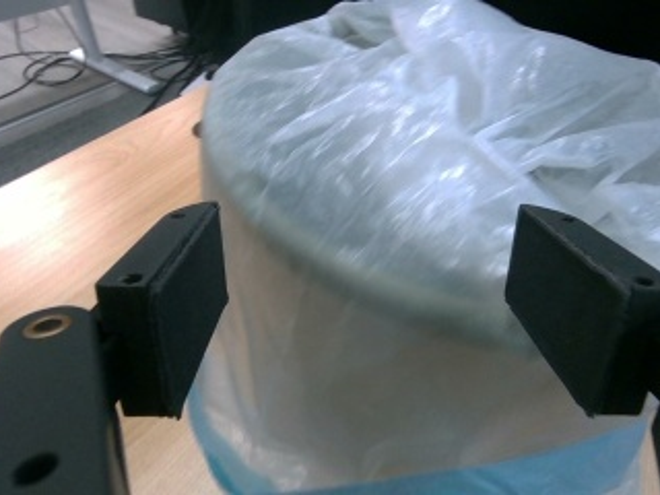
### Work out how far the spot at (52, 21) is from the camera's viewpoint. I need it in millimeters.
About 2126 millimeters

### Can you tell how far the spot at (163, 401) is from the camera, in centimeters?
About 7.7 centimeters

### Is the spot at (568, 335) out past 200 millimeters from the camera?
No

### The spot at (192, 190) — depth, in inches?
About 17.3 inches

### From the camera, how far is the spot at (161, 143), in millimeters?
About 490 millimeters

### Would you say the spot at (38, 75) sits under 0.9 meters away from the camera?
No

